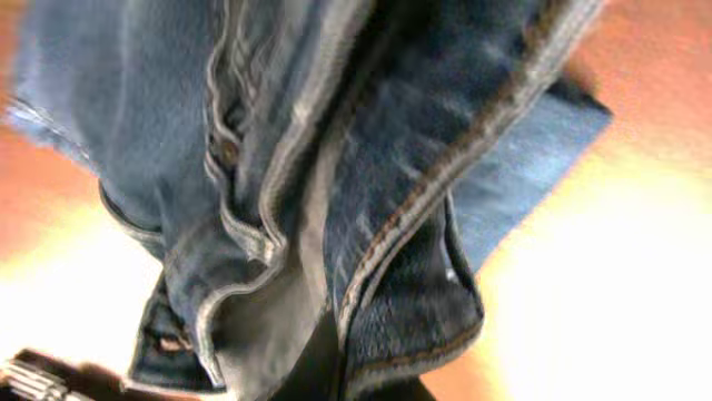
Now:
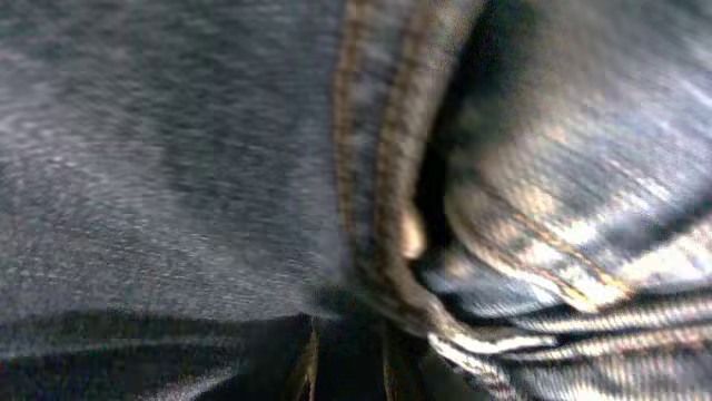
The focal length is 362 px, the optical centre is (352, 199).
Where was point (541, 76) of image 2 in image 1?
out of view
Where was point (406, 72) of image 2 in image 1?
out of view
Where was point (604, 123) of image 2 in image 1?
out of view
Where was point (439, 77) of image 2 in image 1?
out of view
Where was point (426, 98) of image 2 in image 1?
out of view
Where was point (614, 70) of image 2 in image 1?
out of view
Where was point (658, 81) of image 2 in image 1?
out of view
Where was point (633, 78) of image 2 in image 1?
out of view
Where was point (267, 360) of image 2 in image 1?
on the gripper
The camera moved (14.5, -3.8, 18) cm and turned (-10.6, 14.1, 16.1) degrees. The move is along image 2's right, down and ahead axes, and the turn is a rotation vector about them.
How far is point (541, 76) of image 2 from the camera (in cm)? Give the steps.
In image 1: out of view, so can't triangulate
Depth ≈ 7.0 cm
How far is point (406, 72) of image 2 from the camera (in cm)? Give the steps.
In image 1: out of view, so can't triangulate
Depth ≈ 7.2 cm
